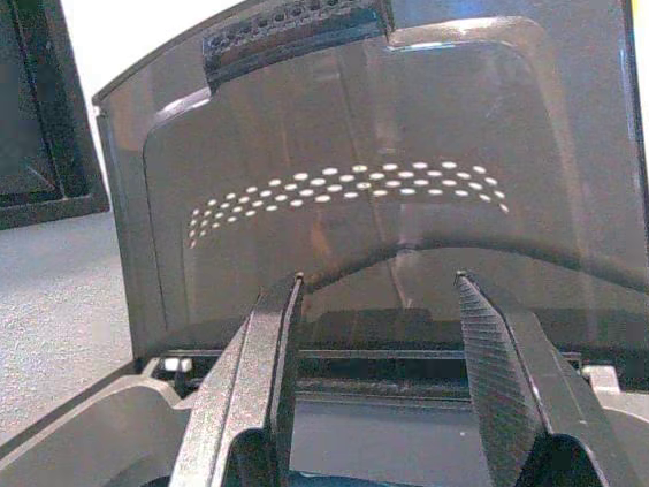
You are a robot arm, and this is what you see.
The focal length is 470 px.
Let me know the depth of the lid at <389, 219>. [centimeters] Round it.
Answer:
34 centimeters, roughly.
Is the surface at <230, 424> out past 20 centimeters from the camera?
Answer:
no
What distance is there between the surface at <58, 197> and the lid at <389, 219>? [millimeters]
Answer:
approx 430 millimeters
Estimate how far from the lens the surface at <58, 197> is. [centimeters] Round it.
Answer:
Somewhere near 56 centimeters.
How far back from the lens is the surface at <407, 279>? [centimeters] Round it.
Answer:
Depth: 34 centimeters.
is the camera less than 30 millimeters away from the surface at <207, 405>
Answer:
no
